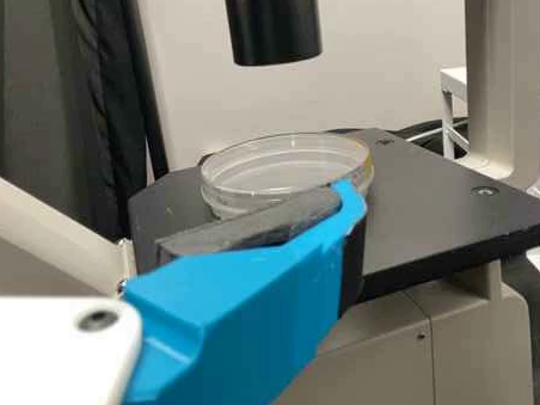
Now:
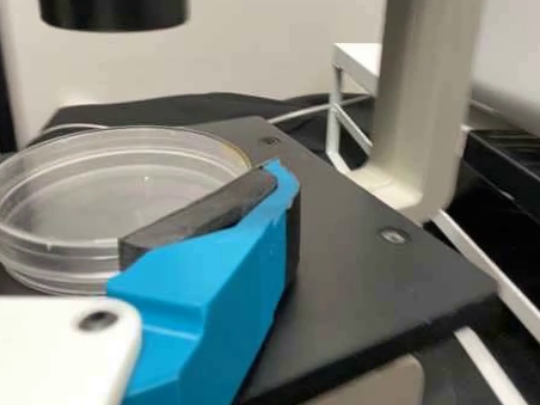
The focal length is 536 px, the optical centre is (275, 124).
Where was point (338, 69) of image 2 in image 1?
[446, 93]
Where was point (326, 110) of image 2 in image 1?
[441, 132]
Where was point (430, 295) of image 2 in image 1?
[510, 220]
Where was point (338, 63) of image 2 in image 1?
[445, 87]
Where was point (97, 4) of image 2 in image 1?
[266, 47]
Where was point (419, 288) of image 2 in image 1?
[502, 217]
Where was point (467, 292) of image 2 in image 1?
[538, 217]
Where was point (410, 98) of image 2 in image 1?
[492, 93]
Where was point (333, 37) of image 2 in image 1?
[443, 67]
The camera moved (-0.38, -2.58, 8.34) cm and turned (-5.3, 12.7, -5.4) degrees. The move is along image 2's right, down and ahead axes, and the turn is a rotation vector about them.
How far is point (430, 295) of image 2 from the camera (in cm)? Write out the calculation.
In image 1: (510, 220)
Lens distortion: small
Corrected for the turn = (510, 220) rotated by (5.3, -12.7, 5.4) degrees = (370, 179)
Disparity in y = 179 - 295 = -116 px
Pixels from centre = 179 - 124 = 55 px
Depth = (focal length * move down - pixels from centre * move ahead) / disparity = (536 * (-2.58) - 55 * 8.34) / (-116) = (-1382.88 - 458.7) / (-116) = -1841.58 / (-116) = 15.9 cm
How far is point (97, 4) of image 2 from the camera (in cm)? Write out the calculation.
In image 1: (266, 47)
Lens distortion: small
Corrected for the turn = (266, 47) rotated by (5.3, -12.7, 5.4) degrees = (154, -14)
Disparity in x = 154 - 97 = 57 px
Pixels from centre = 154 - 275 = -121 px
Depth = (focal length * move right - pixels from centre * move ahead) / disparity = (536 * (-0.38) - (-121) * 8.34) / 57 = (-203.68 - (-1009.14)) / 57 = 805.46 / 57 = 14.1 cm
